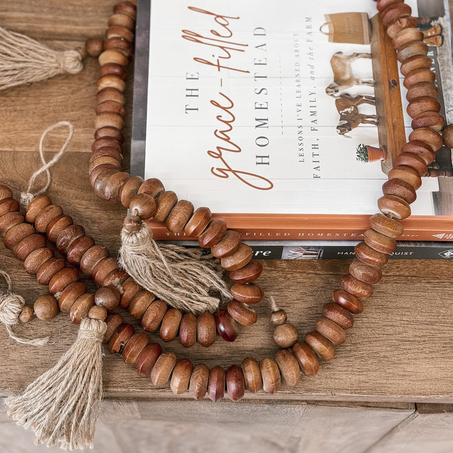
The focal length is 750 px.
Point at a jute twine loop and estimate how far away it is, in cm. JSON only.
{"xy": [45, 164], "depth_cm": 47.7}
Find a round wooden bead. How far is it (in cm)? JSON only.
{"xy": [216, 384], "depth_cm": 42.3}
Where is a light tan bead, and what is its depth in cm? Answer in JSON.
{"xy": [270, 375], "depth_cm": 42.5}
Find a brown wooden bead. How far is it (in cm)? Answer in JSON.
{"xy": [288, 367], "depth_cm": 42.6}
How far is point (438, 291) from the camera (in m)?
0.458
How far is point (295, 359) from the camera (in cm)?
43.0
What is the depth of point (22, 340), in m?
0.430
